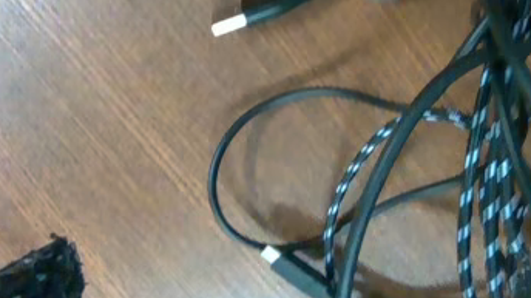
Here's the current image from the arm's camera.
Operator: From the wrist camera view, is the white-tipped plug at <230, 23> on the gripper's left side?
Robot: Yep
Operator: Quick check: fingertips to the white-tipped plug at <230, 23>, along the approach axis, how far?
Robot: 117 mm in the pointing direction.
